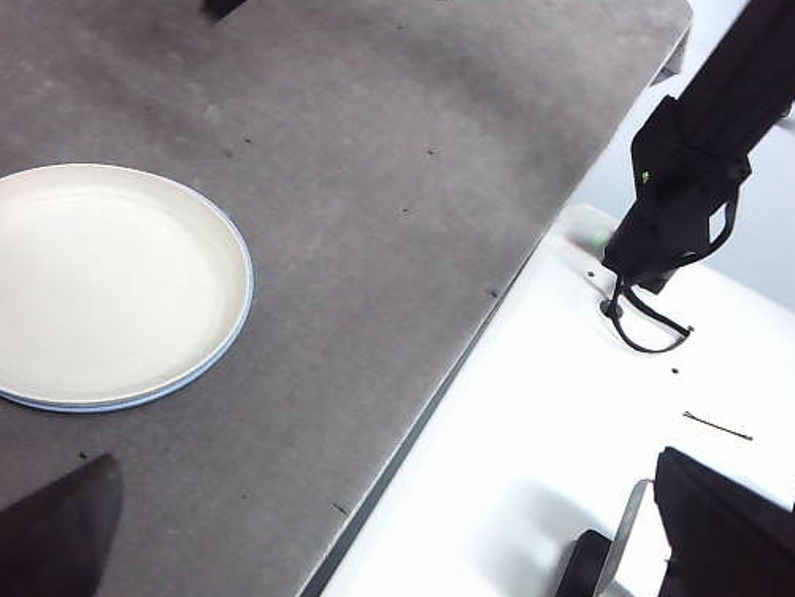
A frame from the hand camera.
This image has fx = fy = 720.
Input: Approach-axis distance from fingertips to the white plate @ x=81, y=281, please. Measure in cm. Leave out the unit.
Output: 37.0
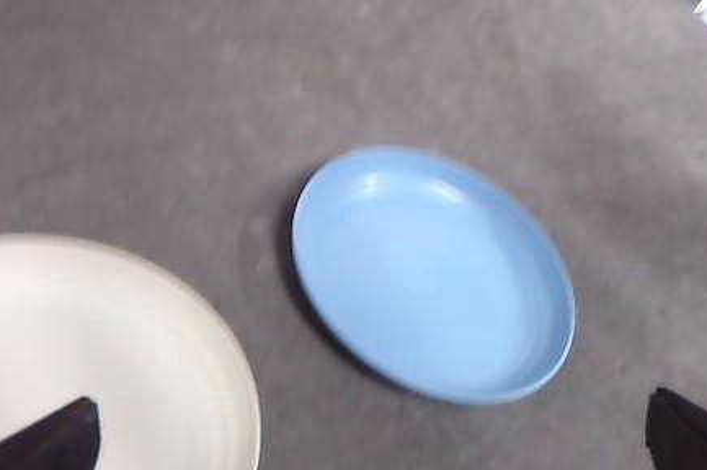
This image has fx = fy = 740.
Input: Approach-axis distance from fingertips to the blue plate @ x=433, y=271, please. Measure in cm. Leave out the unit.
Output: 36.0
